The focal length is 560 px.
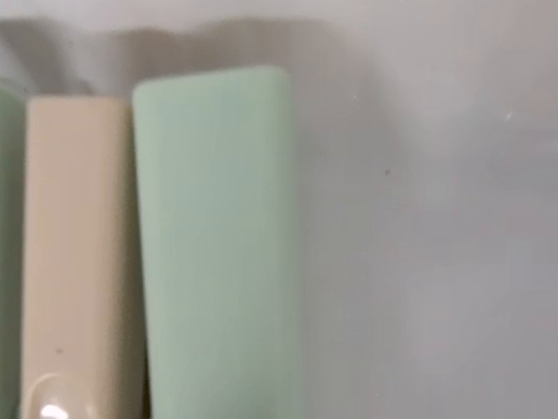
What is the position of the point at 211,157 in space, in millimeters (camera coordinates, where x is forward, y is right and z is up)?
(95, -12, 7)

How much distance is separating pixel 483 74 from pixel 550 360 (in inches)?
2.13

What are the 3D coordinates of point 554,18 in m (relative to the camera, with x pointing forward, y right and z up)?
(0.118, 0.050, 0.031)

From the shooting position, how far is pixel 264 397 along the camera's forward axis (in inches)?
3.57

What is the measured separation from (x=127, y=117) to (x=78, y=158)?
0.43 inches

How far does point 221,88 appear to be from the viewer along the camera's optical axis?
0.313ft

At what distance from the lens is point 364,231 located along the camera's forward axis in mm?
123

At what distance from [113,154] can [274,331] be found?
0.131 ft

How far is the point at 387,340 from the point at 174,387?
0.05 meters

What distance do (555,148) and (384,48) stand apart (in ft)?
0.12

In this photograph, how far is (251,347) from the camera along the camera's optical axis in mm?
91

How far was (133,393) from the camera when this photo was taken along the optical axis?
0.10 metres

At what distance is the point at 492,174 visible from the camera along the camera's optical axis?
119 millimetres

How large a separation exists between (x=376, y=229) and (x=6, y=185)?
0.244 ft

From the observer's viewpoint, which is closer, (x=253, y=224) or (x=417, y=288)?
(x=253, y=224)

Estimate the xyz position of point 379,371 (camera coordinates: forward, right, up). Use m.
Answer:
(0.121, 0.021, -0.033)

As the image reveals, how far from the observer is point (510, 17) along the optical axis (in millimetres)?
120

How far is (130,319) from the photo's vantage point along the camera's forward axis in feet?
0.33

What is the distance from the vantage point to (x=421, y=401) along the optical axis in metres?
0.12
